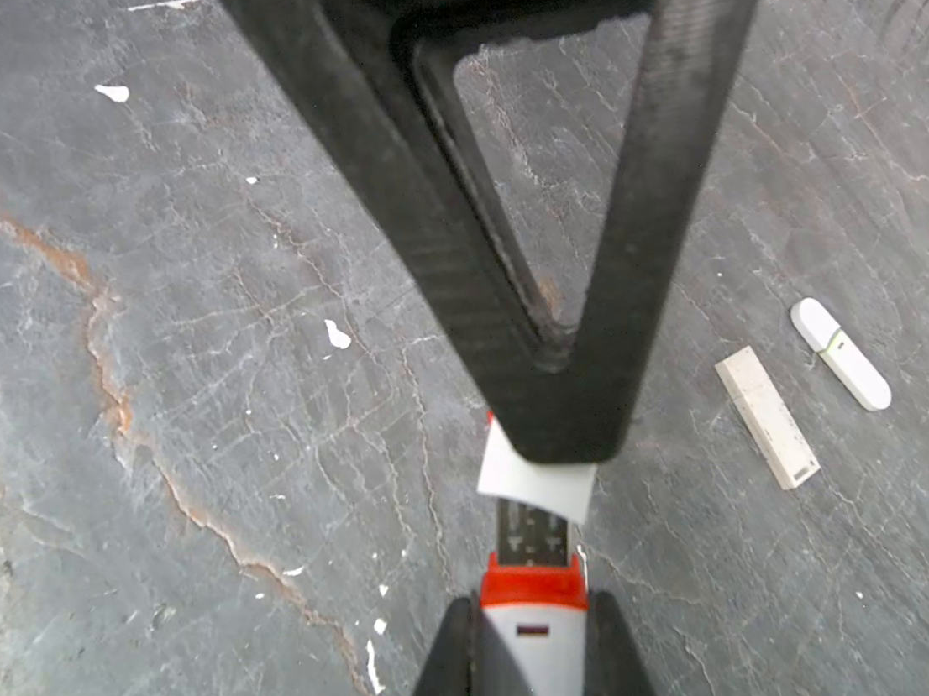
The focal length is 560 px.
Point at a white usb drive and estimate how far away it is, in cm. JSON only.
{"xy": [846, 360], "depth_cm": 26.8}
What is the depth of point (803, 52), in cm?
36.3
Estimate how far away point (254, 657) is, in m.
0.160
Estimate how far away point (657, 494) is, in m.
0.219
